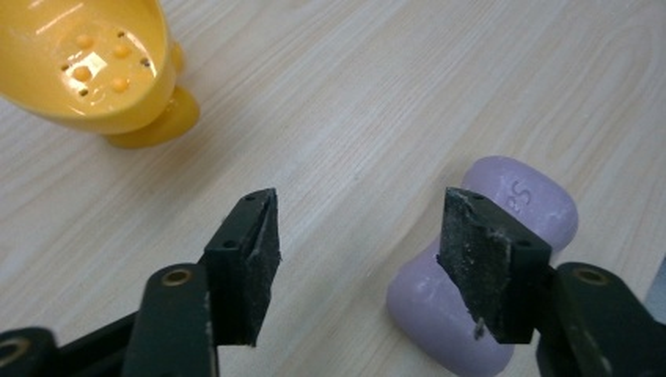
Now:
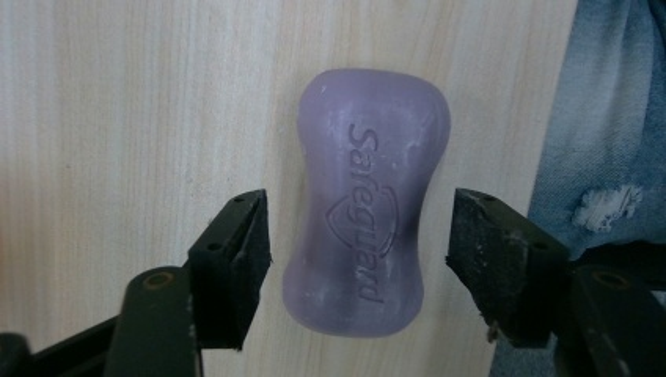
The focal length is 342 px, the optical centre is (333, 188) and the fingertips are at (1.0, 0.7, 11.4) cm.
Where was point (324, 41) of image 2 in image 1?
[492, 151]
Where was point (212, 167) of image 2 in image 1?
[377, 179]
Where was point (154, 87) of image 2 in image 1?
[372, 117]
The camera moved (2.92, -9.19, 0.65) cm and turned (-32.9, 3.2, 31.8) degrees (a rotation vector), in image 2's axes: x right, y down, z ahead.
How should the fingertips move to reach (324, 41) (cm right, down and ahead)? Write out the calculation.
Same point in image 1: (492, 151)
Lens distortion: small
Corrected for the turn = (492, 151) rotated by (32.9, -3.2, -31.8) degrees = (399, -189)
Disparity in y = -189 - 41 = -230 px
Pixels from centre = -189 - 188 = -377 px
Depth = (focal length * move down - pixels from centre * move ahead) / disparity = (342 * (-9.19) - (-377) * 0.65) / (-230) = (-3142.98 - (-245.05)) / (-230) = -2897.93 / (-230) = 12.6 cm
Right of the camera = (x - centre x) * depth / focal length = (324 - 333) * 12.6 / 342 = -0.3 cm
Down from the camera = (y - centre y) * depth / focal length = (41 - 188) * 12.6 / 342 = -5.4 cm
Offset = (right, down, depth) - fingertips = (-0.3, -5.4, 12.6) - (1.0, 0.7, 11.4) = (-1.3, -6.1, 1.2) cm
Between the fingers? no
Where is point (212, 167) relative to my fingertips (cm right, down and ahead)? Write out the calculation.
Same point in image 1: (377, 179)
Lens distortion: small
Corrected for the turn = (377, 179) rotated by (32.9, -3.2, -31.8) degrees = (289, -57)
Disparity in y = -57 - 167 = -224 px
Pixels from centre = -57 - 188 = -245 px
Depth = (focal length * move down - pixels from centre * move ahead) / disparity = (342 * (-9.19) - (-245) * 0.65) / (-224) = (-3142.98 - (-159.25)) / (-224) = -2983.73 / (-224) = 13.3 cm
Right of the camera = (x - centre x) * depth / focal length = (212 - 333) * 13.3 / 342 = -4.7 cm
Down from the camera = (y - centre y) * depth / focal length = (167 - 188) * 13.3 / 342 = -0.8 cm
Offset = (right, down, depth) - fingertips = (-4.7, -0.8, 13.3) - (1.0, 0.7, 11.4) = (-5.7, -1.5, 1.9) cm
Between the fingers? no
